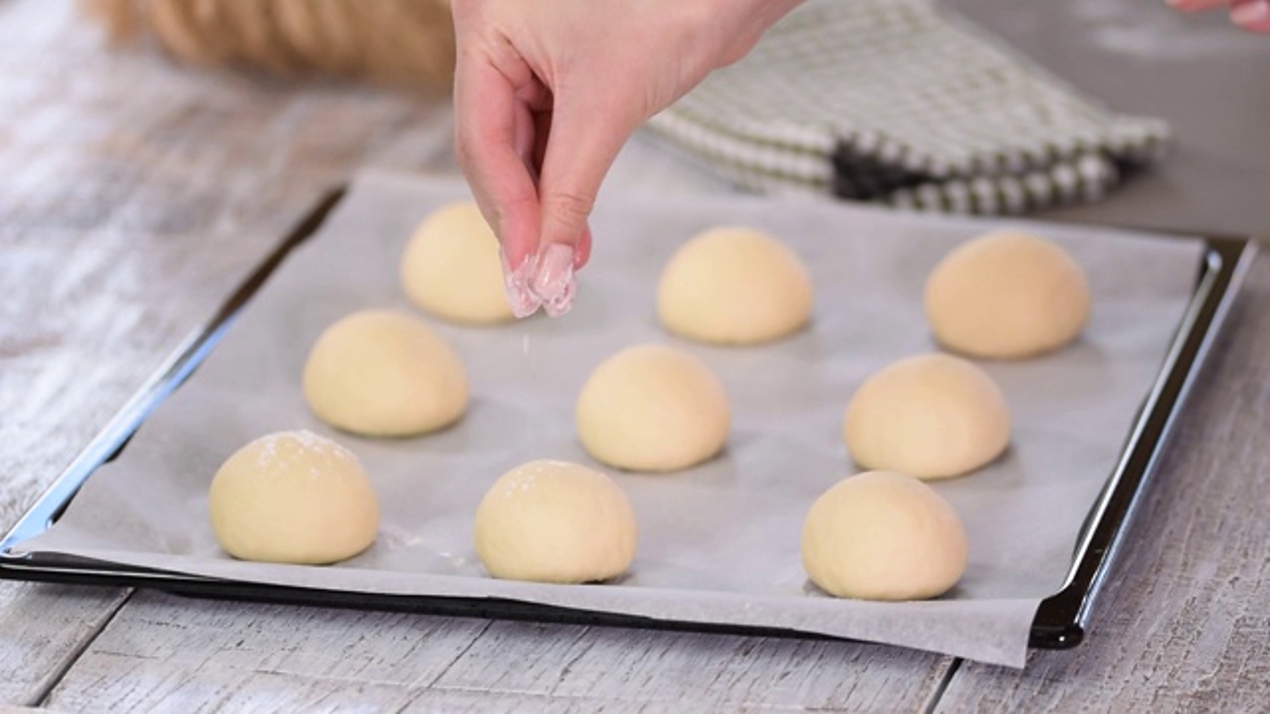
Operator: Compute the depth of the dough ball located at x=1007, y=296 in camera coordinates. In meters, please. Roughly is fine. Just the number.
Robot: 1.09
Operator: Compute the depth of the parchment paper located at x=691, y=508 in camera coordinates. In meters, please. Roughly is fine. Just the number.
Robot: 1.00
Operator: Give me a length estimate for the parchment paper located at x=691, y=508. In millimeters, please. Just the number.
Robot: 408
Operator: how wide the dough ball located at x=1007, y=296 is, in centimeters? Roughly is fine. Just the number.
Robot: 6
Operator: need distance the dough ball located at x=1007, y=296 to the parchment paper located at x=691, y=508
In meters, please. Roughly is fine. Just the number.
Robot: 0.17
